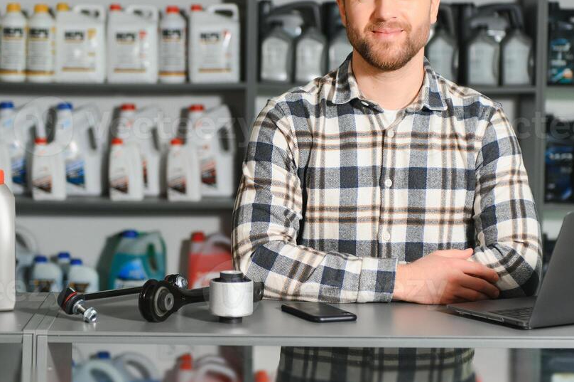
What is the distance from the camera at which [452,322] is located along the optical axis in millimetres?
1517

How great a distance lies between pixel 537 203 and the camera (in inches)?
152

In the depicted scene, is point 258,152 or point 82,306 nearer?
point 82,306

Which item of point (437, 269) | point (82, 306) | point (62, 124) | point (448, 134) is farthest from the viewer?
point (62, 124)

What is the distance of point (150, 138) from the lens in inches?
157

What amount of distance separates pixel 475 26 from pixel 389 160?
1.93m

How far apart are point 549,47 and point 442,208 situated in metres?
1.99

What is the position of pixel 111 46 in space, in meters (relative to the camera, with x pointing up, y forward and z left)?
(0.54, 3.85, 0.66)

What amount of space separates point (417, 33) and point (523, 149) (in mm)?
2054

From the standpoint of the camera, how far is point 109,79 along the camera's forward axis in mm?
3893

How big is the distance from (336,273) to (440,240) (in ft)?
1.18

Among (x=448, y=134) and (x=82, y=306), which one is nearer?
(x=82, y=306)

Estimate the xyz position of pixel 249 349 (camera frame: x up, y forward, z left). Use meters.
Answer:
(-0.21, 1.36, 0.05)

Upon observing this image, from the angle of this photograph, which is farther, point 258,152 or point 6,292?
point 258,152

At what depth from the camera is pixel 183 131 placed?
4.03 m

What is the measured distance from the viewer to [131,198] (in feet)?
12.7

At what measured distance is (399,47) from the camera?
6.57 feet

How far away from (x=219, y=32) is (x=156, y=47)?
0.25 meters

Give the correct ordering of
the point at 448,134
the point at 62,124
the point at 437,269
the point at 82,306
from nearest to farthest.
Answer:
the point at 82,306 → the point at 437,269 → the point at 448,134 → the point at 62,124

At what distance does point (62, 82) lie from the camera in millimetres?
3854

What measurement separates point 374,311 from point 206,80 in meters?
2.39

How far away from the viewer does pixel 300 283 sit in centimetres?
185

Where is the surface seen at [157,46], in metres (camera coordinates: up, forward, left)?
(0.55, 3.90, 0.49)
